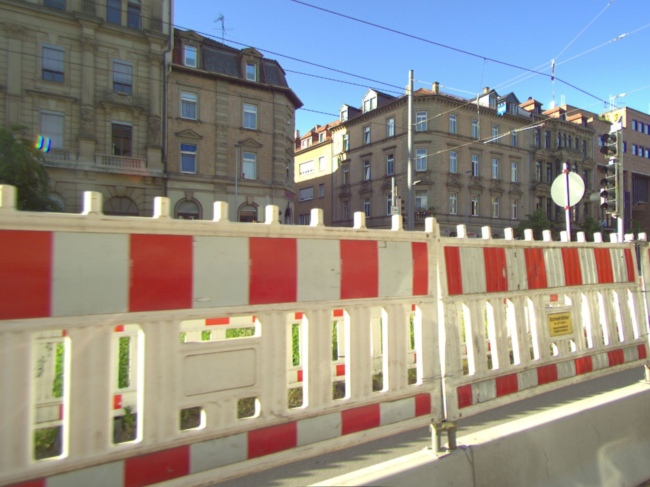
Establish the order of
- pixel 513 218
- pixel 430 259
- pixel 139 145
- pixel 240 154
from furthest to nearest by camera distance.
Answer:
1. pixel 513 218
2. pixel 430 259
3. pixel 240 154
4. pixel 139 145

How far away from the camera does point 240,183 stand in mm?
28556

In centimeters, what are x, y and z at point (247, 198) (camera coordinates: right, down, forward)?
(-544, -306, 2866)

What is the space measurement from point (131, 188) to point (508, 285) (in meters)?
26.8

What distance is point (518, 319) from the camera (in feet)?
17.4

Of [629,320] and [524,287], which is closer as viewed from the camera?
[524,287]

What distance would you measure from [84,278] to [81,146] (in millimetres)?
16194

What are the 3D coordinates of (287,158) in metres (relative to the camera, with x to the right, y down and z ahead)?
(-2.90, -6.43, 31.75)

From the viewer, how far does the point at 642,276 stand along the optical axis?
3056mm

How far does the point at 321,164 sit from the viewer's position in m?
48.7

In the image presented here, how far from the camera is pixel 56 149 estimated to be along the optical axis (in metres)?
23.4

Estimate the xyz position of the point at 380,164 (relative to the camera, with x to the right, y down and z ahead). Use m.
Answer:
(5.64, -7.64, 40.16)

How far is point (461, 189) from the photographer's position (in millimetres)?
38517

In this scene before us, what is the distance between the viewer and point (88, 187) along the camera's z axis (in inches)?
962

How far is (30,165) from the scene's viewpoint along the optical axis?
61.5 ft

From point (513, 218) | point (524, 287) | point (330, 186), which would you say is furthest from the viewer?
point (330, 186)

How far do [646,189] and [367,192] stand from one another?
46.2m

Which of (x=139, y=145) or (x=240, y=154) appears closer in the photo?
(x=139, y=145)

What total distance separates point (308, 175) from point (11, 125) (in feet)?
110

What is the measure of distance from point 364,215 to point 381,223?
9.22 feet

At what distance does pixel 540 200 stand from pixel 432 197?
16043 mm

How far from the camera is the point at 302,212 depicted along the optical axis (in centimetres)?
5335

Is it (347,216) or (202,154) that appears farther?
(347,216)
